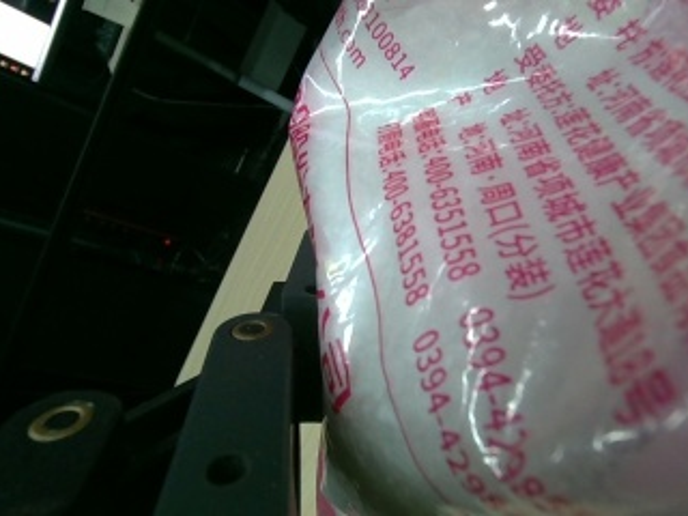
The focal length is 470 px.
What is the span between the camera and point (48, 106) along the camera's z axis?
1.74 meters

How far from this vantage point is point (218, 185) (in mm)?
1728

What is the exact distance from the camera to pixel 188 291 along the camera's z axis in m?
1.50

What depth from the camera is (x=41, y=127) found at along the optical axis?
1766mm

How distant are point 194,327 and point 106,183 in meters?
0.57

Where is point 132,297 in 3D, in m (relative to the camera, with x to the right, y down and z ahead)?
(-0.634, 0.120, 1.467)

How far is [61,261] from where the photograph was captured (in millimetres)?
1213

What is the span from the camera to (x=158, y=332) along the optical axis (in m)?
1.48

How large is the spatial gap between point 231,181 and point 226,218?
15.2 centimetres

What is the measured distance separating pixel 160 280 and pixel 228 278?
107.7cm

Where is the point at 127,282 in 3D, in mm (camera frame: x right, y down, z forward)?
(-649, 75, 1472)

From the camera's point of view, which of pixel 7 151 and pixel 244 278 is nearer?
pixel 244 278

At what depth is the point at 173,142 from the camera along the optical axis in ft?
5.34

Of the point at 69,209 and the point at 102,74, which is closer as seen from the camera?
the point at 69,209

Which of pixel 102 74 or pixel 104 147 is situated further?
pixel 102 74

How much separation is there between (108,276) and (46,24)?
87.9cm

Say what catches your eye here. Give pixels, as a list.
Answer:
- bag [577,267]

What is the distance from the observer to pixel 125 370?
4.823ft
